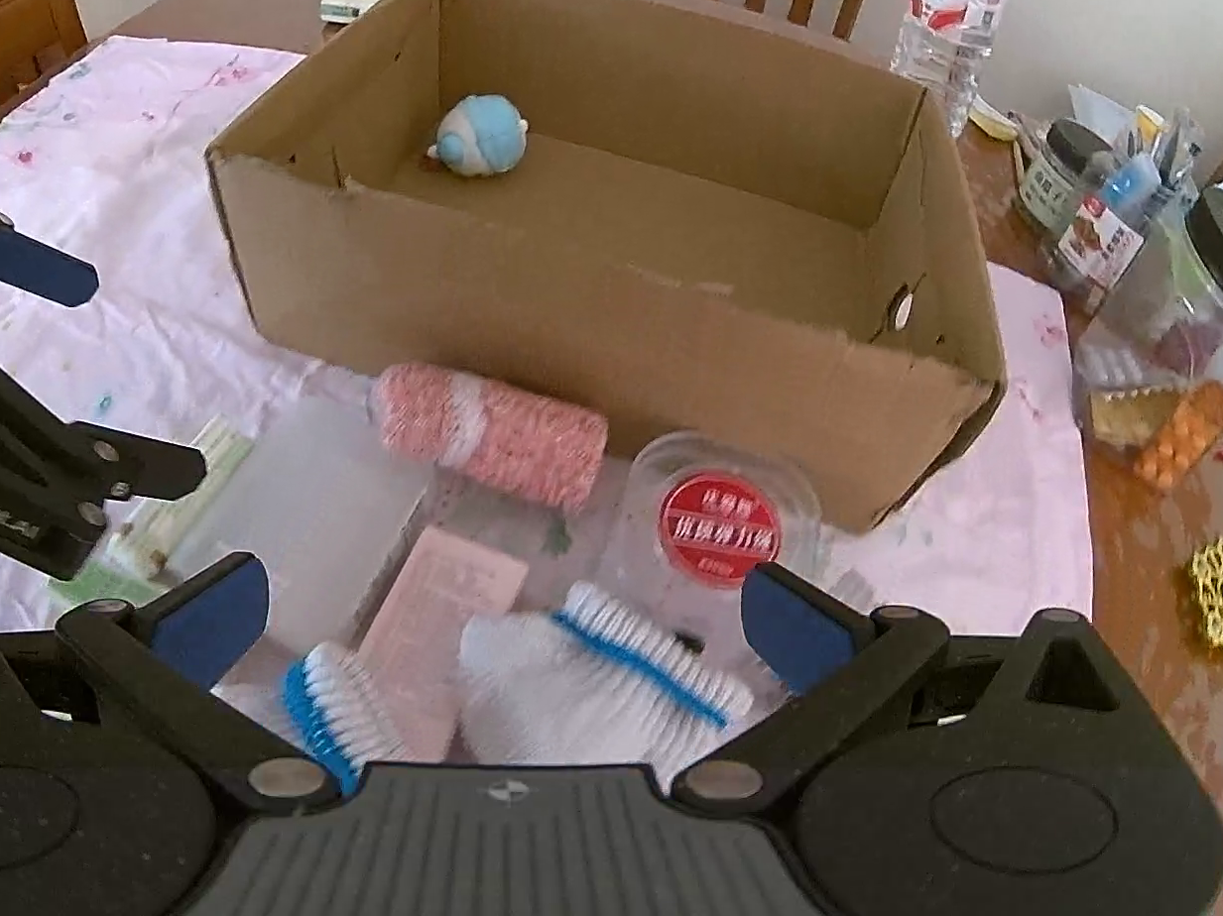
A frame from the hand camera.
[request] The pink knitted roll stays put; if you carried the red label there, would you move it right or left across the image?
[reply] Left.
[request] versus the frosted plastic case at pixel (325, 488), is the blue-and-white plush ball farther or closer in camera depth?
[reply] Farther.
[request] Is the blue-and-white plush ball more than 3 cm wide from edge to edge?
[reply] Yes.
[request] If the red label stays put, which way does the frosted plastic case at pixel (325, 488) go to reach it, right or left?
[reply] Right.
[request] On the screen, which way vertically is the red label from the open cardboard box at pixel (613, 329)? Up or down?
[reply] Down.
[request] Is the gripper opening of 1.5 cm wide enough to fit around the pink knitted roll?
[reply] No.
